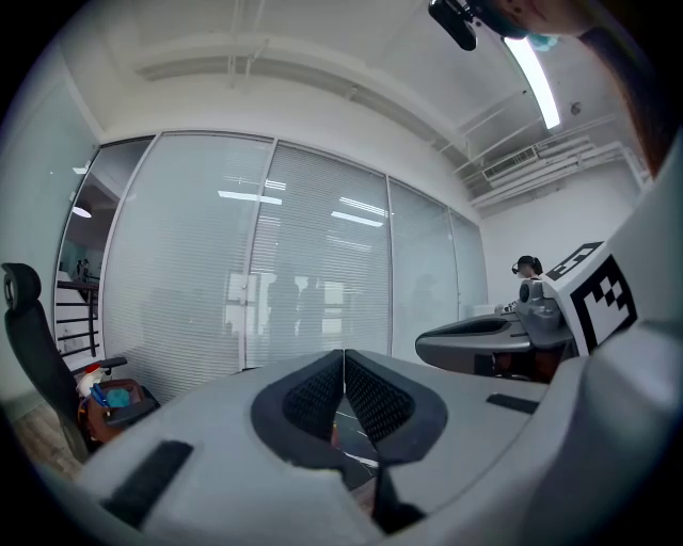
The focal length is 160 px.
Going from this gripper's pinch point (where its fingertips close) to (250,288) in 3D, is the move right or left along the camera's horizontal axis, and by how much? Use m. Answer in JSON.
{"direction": "left", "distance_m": 0.553}

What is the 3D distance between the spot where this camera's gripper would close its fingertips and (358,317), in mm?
1066

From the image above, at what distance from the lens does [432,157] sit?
2.009 metres

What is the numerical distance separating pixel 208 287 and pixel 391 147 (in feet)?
7.367

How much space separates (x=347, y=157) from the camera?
1276 mm

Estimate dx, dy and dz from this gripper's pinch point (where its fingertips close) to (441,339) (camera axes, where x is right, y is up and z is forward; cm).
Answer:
(8.2, -0.9, 1.6)

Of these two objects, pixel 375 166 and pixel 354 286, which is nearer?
pixel 354 286

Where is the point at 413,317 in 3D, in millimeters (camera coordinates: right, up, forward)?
(636, -414, 1344)

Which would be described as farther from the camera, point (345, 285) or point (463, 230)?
point (463, 230)

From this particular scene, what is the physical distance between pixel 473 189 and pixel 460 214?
1211 millimetres

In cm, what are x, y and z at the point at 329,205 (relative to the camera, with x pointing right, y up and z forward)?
(-10.1, 50.2, 116.6)

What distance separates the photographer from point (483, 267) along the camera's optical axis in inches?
85.06

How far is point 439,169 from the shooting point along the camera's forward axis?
6.624 feet

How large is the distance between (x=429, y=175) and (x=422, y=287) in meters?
1.574

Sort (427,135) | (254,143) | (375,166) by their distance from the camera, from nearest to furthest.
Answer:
(254,143) → (375,166) → (427,135)

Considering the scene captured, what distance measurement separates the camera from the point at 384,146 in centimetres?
156.1

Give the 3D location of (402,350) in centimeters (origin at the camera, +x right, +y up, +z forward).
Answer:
(51.8, -68.2, 125.4)

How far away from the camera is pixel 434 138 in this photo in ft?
6.282

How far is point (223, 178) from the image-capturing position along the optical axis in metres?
0.863

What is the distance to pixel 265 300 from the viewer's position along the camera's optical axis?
2.954ft

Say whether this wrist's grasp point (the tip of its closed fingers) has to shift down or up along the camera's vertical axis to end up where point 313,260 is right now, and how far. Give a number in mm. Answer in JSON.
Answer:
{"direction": "up", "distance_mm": 124}

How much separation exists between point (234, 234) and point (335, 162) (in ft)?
3.347

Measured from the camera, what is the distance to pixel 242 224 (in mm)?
897

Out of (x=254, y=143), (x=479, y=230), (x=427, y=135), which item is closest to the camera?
(x=254, y=143)

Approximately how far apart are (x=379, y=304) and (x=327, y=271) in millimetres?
489

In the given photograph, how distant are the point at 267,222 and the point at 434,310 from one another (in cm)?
167.8

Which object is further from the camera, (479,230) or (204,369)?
(479,230)
